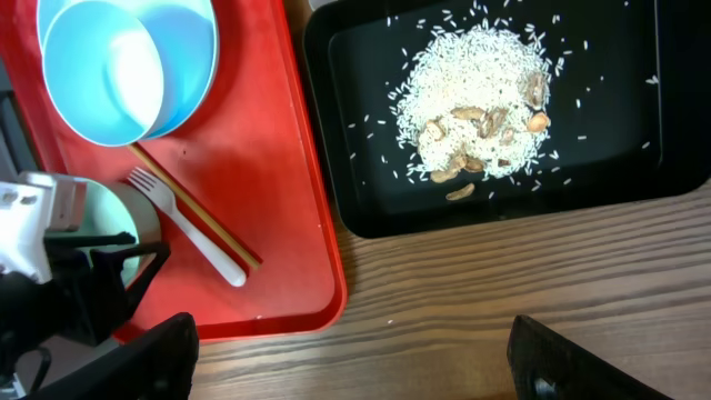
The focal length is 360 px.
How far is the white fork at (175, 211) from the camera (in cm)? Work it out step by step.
True size ≈ 16.2 cm
Edges: (134, 169), (244, 281)
Size in pixels = √((244 − 134)² + (281 − 169)²) = 157 px
Distance = focal length × true size / size in pixels = 360 × 16.2 / 157 = 37.1 cm
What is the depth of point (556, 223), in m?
0.309
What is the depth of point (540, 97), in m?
0.285
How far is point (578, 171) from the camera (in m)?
0.295
